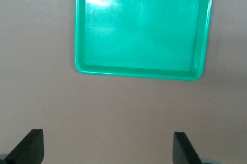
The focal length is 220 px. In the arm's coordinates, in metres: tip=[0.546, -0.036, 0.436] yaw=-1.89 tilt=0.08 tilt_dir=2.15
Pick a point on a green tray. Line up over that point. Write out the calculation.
Green tray: pixel (141, 30)
Spot straight below the gripper: (126, 59)
Error right in the picture ~ 0.040 m
Error up in the picture ~ 0.079 m
Picture right, in the arm's axes = (cos(yaw), sin(yaw)) = (cos(-1.89), sin(-1.89)) = (-0.314, -0.949)
Picture up, in the arm's axes = (-sin(yaw), cos(yaw)) = (0.949, -0.314)
Move = error right * picture right + error up * picture up = 0.040 * (-0.314, -0.949) + 0.079 * (0.949, -0.314) = (0.062, -0.063) m
Goal = tip + move = (0.546, -0.036) + (0.062, -0.063) = (0.608, -0.099) m
Length of the move = sqrt(0.062**2 + (-0.063)**2) = 0.088 m
Lined up before moving (within 0.02 m)? 0.088 >= 0.02, so no
